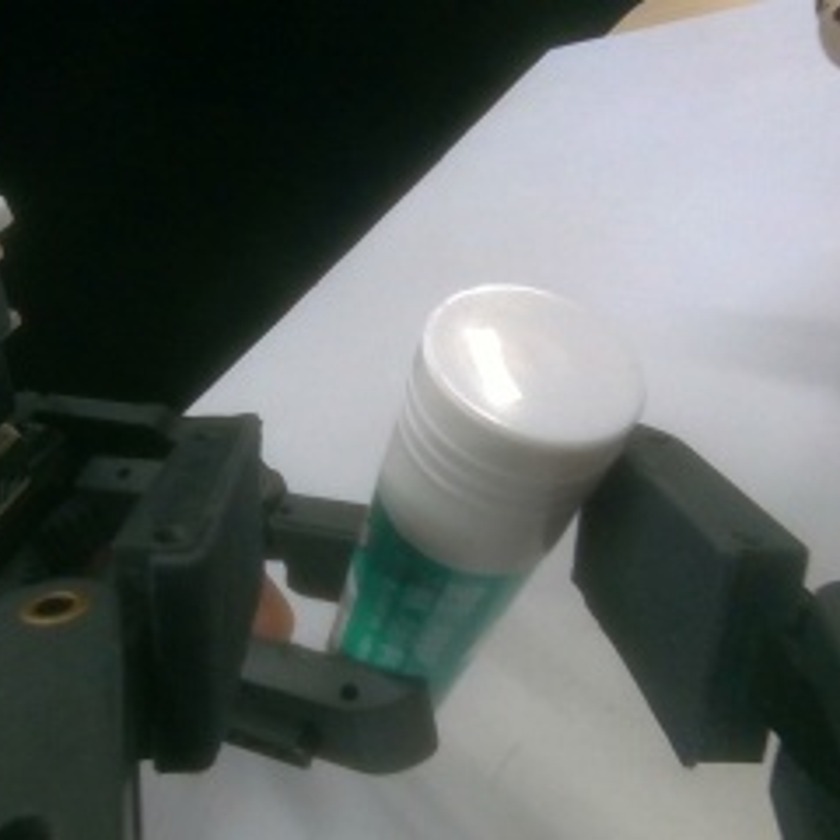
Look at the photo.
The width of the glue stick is 0.9in.
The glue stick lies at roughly 3.1in from the camera.
